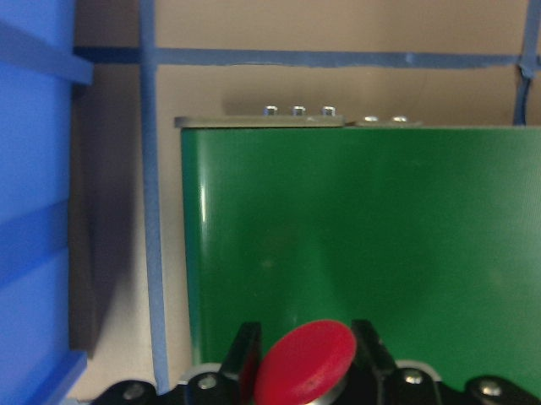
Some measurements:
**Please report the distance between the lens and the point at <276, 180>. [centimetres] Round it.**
19 cm

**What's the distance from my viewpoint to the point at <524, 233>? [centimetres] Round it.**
20 cm

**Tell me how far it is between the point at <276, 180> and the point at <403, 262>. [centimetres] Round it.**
8 cm

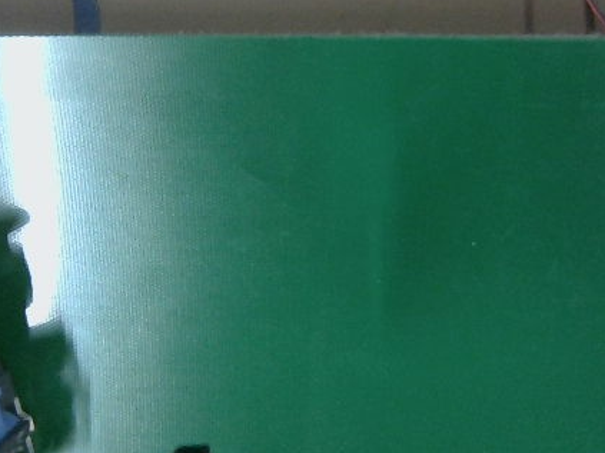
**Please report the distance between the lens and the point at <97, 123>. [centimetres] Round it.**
20 cm

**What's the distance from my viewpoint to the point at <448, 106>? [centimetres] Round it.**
19 cm

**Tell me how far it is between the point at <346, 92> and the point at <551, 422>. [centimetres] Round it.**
12 cm

